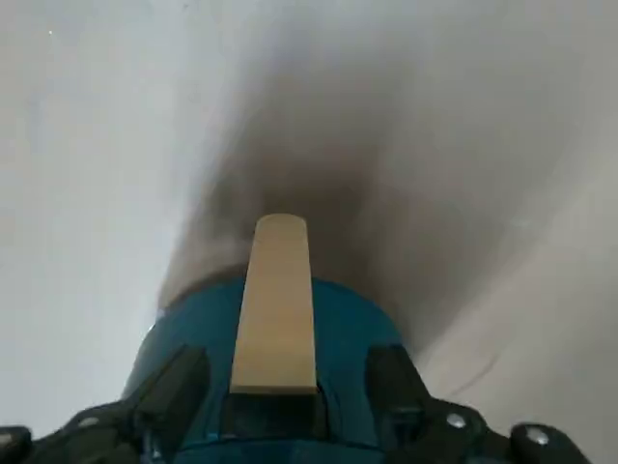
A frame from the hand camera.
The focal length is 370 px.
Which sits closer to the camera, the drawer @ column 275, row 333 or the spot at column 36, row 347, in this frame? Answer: The drawer @ column 275, row 333
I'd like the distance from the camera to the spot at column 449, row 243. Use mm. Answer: ~279 mm
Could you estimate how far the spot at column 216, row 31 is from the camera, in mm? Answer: ~198 mm
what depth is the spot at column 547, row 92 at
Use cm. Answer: ~22.2 cm
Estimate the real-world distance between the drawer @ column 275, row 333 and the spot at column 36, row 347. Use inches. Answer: ~10.9 in
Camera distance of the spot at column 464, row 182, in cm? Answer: ~25.2 cm
